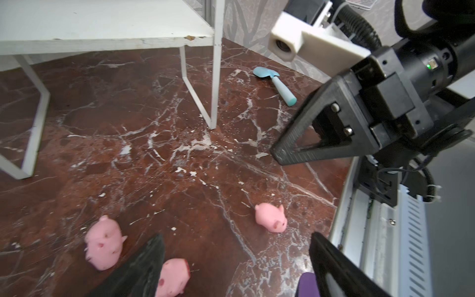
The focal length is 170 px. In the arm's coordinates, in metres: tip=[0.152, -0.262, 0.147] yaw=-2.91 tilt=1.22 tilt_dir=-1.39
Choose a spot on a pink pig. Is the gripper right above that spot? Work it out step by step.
Pink pig: at (175, 274)
Spot straight below the gripper: (217, 280)
Gap right in the image ≈ -0.045 m
Gap up in the image ≈ 0.001 m
Image right, in the arm's axes = (cos(yaw), sin(yaw)) = (cos(-2.91), sin(-2.91)) = (-0.973, -0.230)
Image up, in the arm's axes = (-sin(yaw), cos(yaw)) = (0.230, -0.973)
Move = gap right · image right + gap up · image up = -0.045 · (-0.973, -0.230) + 0.001 · (0.230, -0.973) = (0.044, 0.009) m
Target = tip + move = (0.152, -0.262) + (0.044, 0.009) = (0.196, -0.253) m
Distance to move = √(0.044² + 0.009²) = 0.045 m
Lined up (within 0.02 m)? 0.045 ≥ 0.02, so no
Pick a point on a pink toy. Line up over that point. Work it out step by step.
Pink toy: at (104, 238)
Spot straight below the gripper: (217, 280)
Gap right in the image ≈ -0.125 m
Gap up in the image ≈ 0.029 m
Image right, in the arm's axes = (cos(yaw), sin(yaw)) = (cos(-2.91), sin(-2.91)) = (-0.973, -0.230)
Image up, in the arm's axes = (-sin(yaw), cos(yaw)) = (0.230, -0.973)
Move = gap right · image right + gap up · image up = -0.125 · (-0.973, -0.230) + 0.029 · (0.230, -0.973) = (0.128, 0.001) m
Target = tip + move = (0.152, -0.262) + (0.128, 0.001) = (0.280, -0.261) m
Distance to move = √(0.128² + 0.001²) = 0.128 m
Lined up to begin with (within 0.02 m)? 0.128 ≥ 0.02, so no
